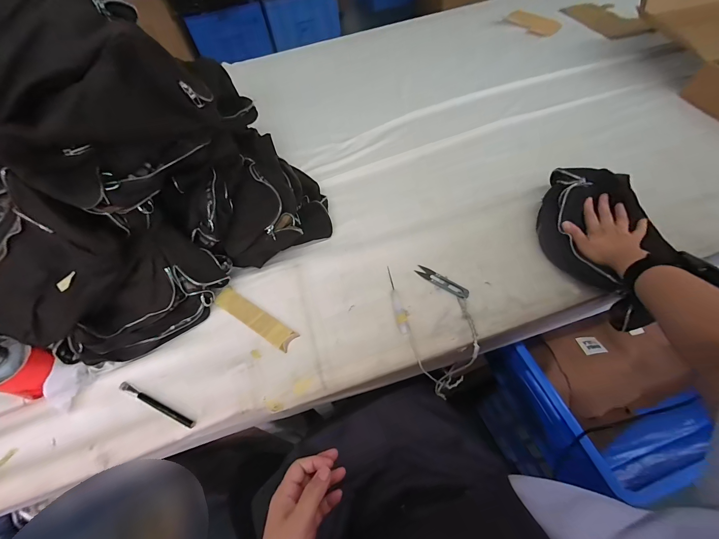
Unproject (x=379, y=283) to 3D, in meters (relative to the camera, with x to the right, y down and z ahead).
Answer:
(0.036, 0.027, 0.565)

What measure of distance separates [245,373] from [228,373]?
1.04 inches

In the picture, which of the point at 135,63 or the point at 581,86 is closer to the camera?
the point at 135,63

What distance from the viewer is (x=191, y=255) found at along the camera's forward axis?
0.54 m

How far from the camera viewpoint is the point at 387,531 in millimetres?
475

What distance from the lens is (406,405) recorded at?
1.877ft

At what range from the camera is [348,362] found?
486 mm

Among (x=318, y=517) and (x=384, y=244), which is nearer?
(x=318, y=517)

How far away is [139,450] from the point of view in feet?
1.47

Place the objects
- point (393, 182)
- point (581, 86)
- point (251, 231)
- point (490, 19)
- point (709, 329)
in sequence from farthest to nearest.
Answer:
point (490, 19), point (581, 86), point (393, 182), point (251, 231), point (709, 329)

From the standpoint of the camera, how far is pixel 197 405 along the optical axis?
0.46 metres

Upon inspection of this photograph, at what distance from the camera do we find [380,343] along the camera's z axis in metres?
0.50

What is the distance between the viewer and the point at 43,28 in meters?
0.38

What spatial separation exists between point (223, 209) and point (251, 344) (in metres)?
0.25

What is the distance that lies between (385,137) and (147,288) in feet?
2.13

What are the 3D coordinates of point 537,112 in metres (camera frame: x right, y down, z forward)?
(0.674, -0.593, 1.165)

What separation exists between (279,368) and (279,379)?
17 millimetres

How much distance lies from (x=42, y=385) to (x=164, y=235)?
316mm

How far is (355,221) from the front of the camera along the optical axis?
0.67 m

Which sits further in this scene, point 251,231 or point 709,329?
point 251,231

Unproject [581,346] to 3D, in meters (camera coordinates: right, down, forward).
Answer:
(0.498, 0.173, 0.692)

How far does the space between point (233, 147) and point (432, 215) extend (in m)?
0.42

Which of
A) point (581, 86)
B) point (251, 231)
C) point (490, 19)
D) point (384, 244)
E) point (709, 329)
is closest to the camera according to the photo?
point (709, 329)
